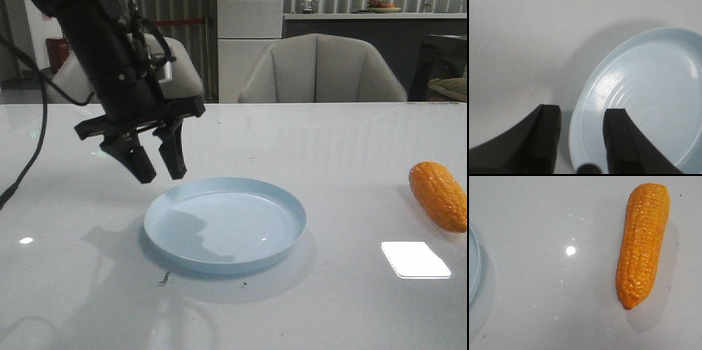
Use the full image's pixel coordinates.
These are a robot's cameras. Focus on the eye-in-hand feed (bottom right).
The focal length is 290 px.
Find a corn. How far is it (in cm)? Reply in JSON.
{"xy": [642, 243], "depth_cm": 27.6}
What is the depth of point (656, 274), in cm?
30.7
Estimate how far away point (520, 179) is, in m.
0.379
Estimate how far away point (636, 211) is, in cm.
28.8
